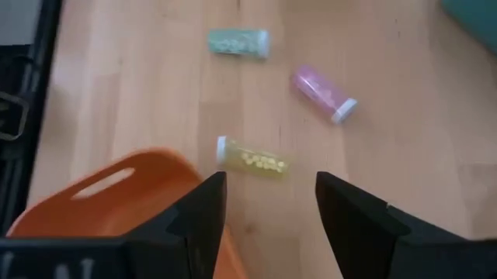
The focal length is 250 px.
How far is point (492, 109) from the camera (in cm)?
22.1
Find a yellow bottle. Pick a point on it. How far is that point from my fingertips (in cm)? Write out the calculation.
Where the fingertips would meet: pixel (272, 182), depth ≈ 10.9 cm
Yellow bottle: pixel (252, 158), depth ≈ 23.7 cm
Ahead = object depth - fingertip depth = 23.7 - 10.9 = 12.8 cm
Right of the fingertips ≈ -0.6 cm
Down from the fingertips ≈ 0.0 cm
Total distance = √(ahead² + right² + down²) = √(12.8² + (-0.6)² + 0.0²) = 12.8 cm
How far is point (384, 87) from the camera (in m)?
0.236
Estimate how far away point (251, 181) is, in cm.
23.4
